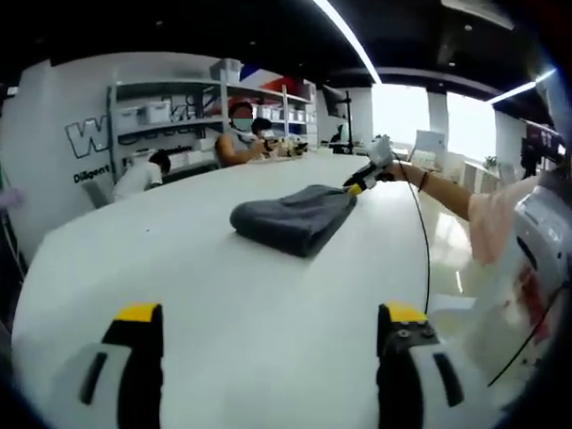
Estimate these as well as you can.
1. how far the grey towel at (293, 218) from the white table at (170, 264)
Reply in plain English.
Going straight from the grey towel at (293, 218) to the white table at (170, 264) covers 24.3 cm.
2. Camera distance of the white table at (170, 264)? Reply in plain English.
The camera's distance to the white table at (170, 264) comes out to 30.1 cm.
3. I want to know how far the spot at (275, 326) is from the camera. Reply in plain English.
The range from the camera to the spot at (275, 326) is 19.7 cm.
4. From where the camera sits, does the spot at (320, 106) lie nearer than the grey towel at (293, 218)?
Nope.
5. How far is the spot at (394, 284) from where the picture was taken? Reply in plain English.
From the viewpoint of this photo, the spot at (394, 284) is 24.3 cm away.
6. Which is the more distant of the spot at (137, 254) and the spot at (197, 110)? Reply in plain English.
Of the spot at (137, 254) and the spot at (197, 110), the more distant from the viewpoint is the spot at (197, 110).
